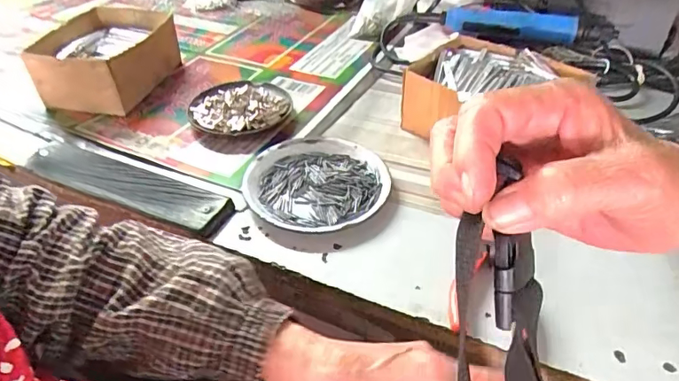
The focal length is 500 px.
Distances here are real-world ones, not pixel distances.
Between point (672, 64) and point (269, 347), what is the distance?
0.64 metres

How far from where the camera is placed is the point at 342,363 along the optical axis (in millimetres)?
278

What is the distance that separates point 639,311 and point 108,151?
50.3cm

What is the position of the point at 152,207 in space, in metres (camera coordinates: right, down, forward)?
(-0.168, 0.016, 0.447)

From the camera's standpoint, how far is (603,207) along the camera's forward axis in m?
0.18

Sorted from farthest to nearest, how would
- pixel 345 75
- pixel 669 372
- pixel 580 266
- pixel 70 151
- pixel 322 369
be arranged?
pixel 345 75 > pixel 70 151 > pixel 580 266 > pixel 669 372 > pixel 322 369

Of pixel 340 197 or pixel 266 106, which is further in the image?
pixel 266 106

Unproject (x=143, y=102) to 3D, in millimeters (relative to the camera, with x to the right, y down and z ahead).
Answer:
(-229, -103, 580)

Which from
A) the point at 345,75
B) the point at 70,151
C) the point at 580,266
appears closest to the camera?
the point at 580,266

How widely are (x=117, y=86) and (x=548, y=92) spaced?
50.2 cm

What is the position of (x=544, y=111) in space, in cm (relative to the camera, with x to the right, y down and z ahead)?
(8.2, -3.2, 19.9)

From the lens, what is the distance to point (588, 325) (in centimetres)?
35.2

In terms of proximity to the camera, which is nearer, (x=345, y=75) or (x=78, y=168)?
(x=78, y=168)

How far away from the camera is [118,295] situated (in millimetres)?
305

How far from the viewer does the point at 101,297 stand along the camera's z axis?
311mm

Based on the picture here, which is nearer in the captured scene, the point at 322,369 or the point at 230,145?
the point at 322,369

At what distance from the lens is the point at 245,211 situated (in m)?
0.45

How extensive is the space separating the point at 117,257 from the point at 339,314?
169 mm

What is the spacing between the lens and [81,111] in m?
0.57

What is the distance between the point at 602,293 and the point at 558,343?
6.2cm

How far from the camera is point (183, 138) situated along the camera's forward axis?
21.26 inches

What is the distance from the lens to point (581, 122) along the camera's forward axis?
0.20m

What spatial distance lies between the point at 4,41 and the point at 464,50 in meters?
0.68
